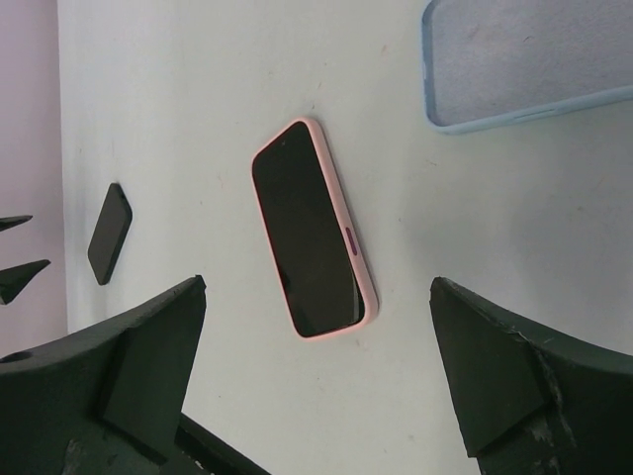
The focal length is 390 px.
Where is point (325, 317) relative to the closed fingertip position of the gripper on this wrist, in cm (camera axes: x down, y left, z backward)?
(3.5, -0.5, -10.9)

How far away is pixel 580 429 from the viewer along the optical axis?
6.4 cm

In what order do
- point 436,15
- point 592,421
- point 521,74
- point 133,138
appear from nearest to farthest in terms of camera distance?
point 592,421
point 521,74
point 436,15
point 133,138

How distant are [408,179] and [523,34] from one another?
8.9 cm

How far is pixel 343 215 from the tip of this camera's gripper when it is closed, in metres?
0.107

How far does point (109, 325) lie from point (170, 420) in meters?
0.039

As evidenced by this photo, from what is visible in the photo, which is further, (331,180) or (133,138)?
(133,138)

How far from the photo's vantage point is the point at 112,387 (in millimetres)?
83

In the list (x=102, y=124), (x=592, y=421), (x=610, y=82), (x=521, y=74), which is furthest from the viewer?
(x=102, y=124)

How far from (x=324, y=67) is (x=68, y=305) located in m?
0.683

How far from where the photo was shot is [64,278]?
2.414 ft

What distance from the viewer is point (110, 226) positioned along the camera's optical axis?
0.528 m

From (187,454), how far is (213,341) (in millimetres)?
150

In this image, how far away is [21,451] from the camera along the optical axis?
6.2 centimetres

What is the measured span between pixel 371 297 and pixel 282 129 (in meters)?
0.147

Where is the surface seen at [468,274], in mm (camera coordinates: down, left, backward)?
(18, -78, -204)

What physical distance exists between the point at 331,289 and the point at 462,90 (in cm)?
14.0

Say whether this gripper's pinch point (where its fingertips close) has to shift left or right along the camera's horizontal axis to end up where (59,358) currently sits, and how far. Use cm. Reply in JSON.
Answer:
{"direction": "left", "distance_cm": 4.9}

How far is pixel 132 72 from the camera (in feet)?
1.578

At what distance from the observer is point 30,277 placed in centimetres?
54.3

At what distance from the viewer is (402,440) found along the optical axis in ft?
0.774

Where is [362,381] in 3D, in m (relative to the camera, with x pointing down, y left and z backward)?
(0.093, -0.027, -0.254)

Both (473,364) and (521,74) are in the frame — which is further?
(521,74)

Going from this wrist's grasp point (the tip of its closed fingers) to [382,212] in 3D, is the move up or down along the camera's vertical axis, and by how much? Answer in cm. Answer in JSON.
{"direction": "up", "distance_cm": 3.4}

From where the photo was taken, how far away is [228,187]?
0.348m

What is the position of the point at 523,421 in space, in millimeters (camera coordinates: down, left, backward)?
(38, -43, -81)

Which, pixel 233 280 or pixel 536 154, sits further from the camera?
pixel 233 280
